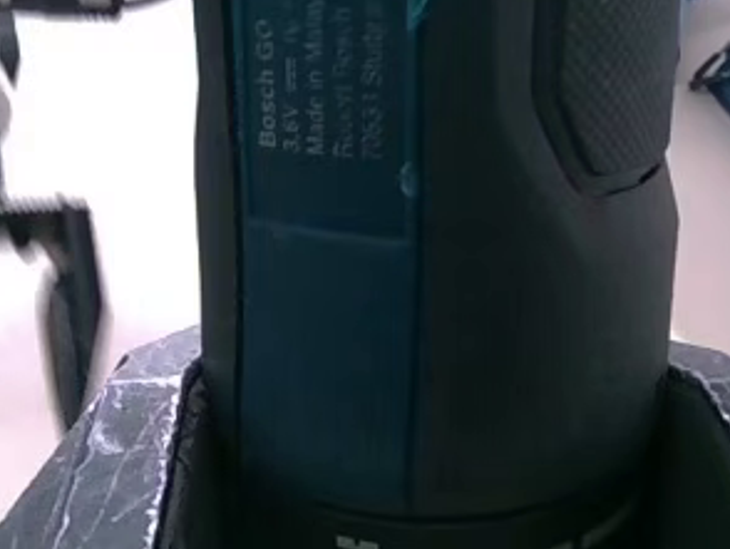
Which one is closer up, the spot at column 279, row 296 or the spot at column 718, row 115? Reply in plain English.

The spot at column 279, row 296, by the look of it.

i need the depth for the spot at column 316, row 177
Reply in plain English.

About 2.6 in from the camera.

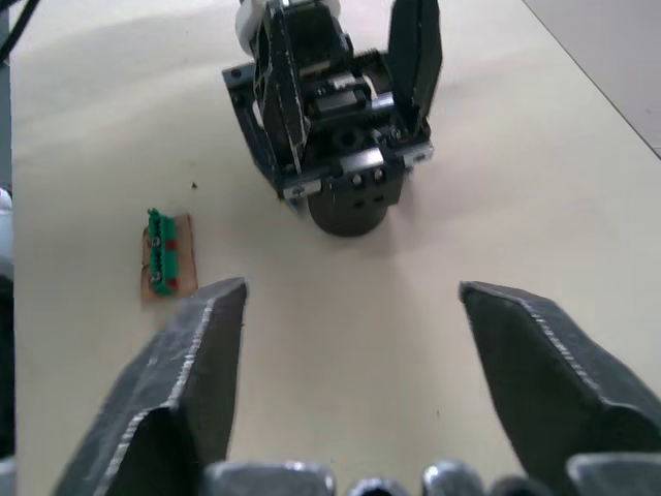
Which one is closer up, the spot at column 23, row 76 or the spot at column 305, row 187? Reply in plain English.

The spot at column 305, row 187, by the look of it.

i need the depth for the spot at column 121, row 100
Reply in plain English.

About 11.3 in from the camera.

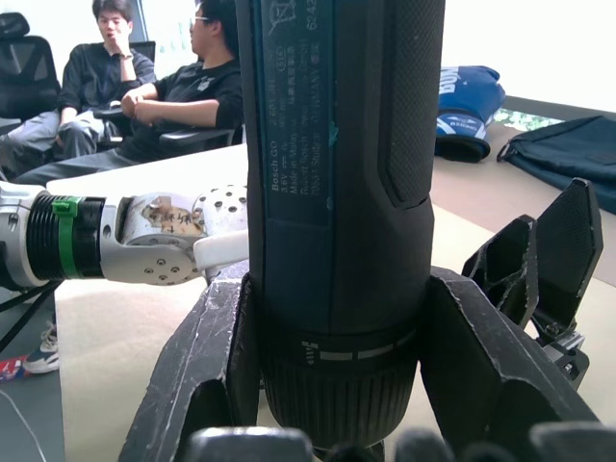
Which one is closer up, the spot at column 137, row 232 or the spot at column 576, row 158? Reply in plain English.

The spot at column 137, row 232, by the look of it.

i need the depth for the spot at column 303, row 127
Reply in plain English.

About 2.5 in from the camera.

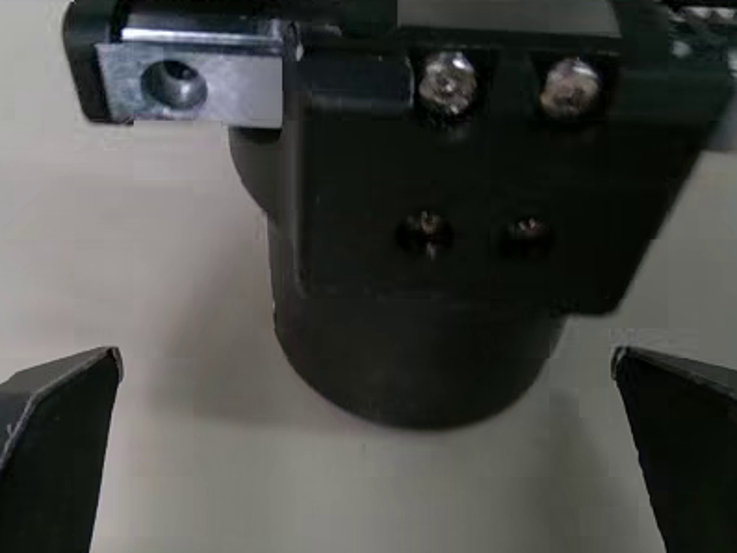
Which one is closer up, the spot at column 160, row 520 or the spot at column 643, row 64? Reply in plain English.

The spot at column 643, row 64, by the look of it.

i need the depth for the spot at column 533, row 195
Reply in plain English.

About 2.5 in from the camera.

